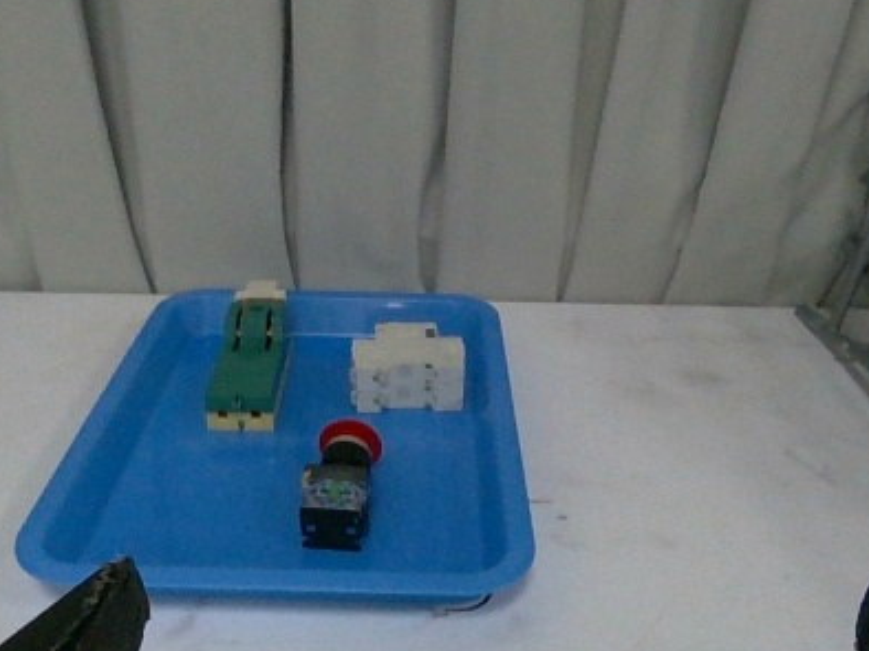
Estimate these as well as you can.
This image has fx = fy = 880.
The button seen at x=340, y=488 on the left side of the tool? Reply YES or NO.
YES
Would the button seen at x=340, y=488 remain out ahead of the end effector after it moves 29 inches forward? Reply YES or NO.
NO
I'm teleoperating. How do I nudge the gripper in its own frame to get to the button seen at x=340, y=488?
left by 1.8 inches, down by 8.6 inches and forward by 12.2 inches
